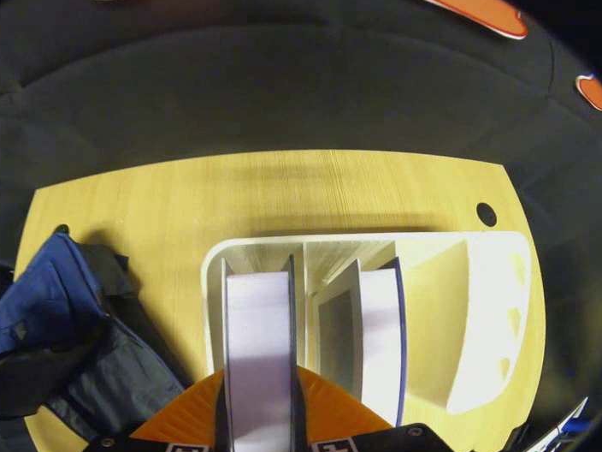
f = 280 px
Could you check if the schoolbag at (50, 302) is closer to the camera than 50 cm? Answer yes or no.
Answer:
Yes.
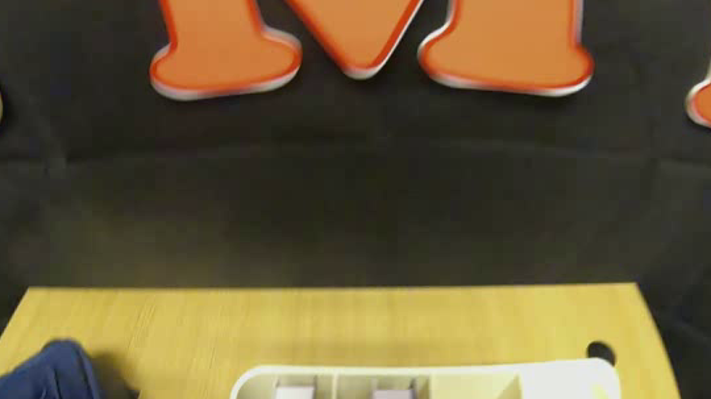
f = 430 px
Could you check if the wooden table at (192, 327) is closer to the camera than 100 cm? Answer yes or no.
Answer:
Yes.
